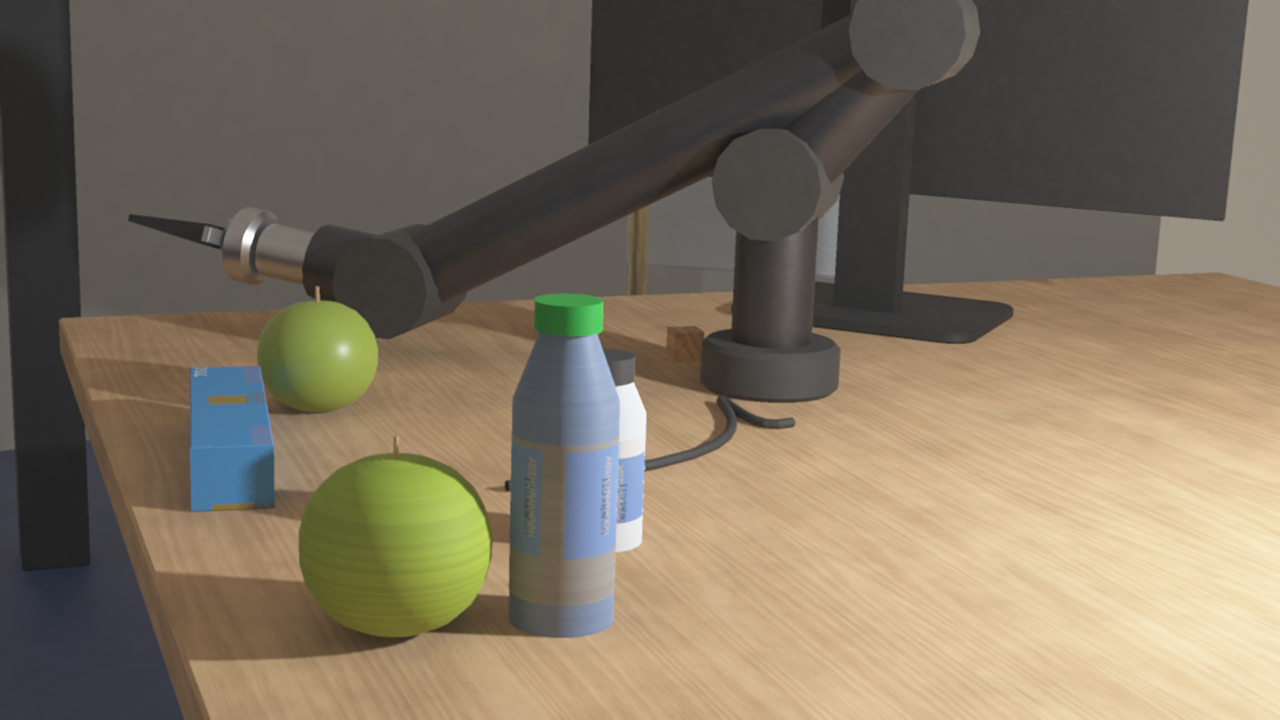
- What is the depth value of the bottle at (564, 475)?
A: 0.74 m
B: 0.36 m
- A
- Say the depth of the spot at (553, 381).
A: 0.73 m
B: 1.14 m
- A
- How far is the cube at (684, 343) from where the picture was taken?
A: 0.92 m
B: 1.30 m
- B
